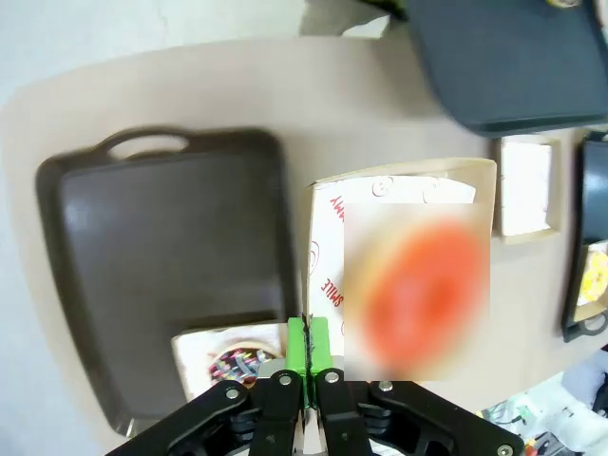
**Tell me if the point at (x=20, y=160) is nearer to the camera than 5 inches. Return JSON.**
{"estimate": false}

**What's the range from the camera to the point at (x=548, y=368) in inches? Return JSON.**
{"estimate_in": 20.7}

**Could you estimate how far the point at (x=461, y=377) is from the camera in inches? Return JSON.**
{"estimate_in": 18.8}

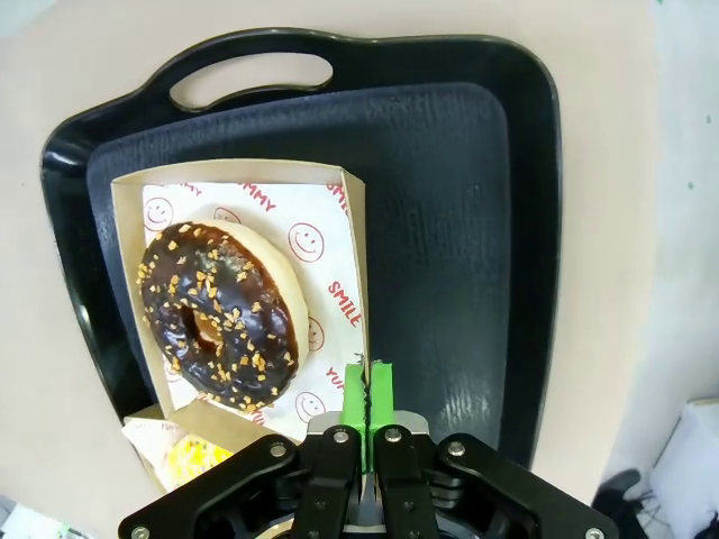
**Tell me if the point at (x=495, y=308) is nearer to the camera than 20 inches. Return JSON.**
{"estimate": true}

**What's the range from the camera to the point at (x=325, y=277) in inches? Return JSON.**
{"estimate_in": 6.4}

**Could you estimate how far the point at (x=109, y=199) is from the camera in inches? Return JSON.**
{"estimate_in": 8.4}

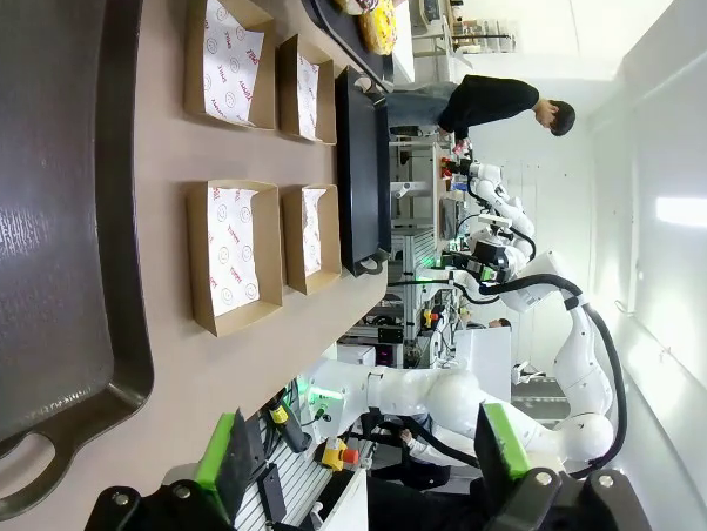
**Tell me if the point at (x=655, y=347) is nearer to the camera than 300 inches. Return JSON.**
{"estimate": true}

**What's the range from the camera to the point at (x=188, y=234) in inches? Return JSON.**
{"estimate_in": 14.7}

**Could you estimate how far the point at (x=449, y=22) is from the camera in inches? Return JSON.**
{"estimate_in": 143.1}

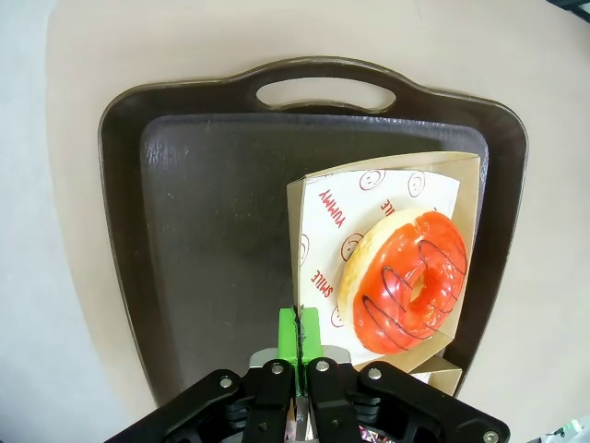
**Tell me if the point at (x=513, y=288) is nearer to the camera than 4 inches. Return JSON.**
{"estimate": false}

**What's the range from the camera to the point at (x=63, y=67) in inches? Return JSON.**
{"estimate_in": 7.3}

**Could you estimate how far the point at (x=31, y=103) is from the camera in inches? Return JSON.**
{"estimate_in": 7.6}

